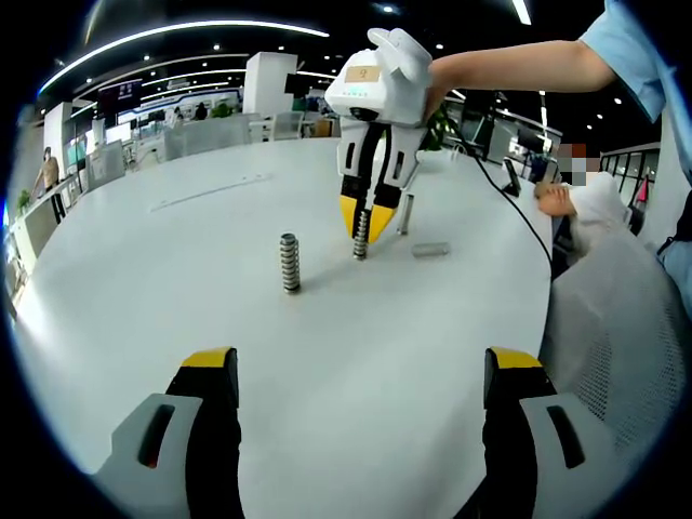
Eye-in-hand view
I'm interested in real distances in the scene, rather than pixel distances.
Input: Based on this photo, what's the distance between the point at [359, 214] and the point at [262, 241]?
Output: about 0.130 meters
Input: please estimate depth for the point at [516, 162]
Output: about 4.452 meters
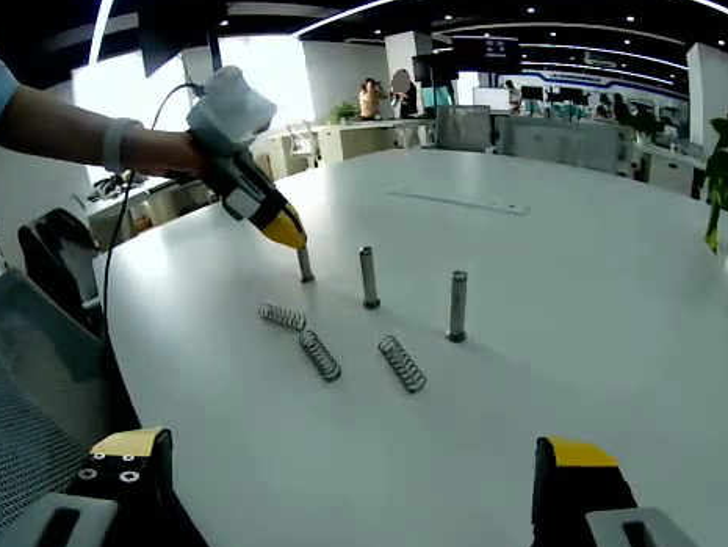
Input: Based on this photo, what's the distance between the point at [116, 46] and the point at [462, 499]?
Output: about 4.702 meters
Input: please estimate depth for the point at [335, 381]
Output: about 0.239 meters
